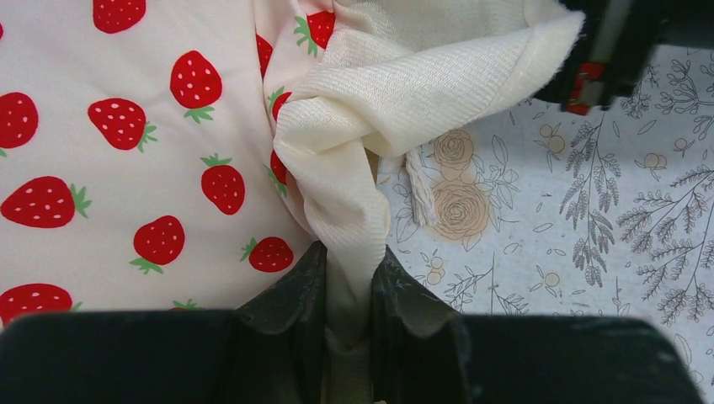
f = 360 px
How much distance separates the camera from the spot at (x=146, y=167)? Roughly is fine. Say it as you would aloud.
eight inches
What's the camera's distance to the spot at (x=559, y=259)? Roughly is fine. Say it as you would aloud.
nine inches
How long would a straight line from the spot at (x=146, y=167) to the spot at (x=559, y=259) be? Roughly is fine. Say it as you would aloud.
ten inches
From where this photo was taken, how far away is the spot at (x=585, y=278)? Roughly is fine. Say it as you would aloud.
nine inches
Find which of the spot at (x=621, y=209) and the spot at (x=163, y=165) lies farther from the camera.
the spot at (x=621, y=209)
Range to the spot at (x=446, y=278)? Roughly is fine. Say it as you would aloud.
ten inches
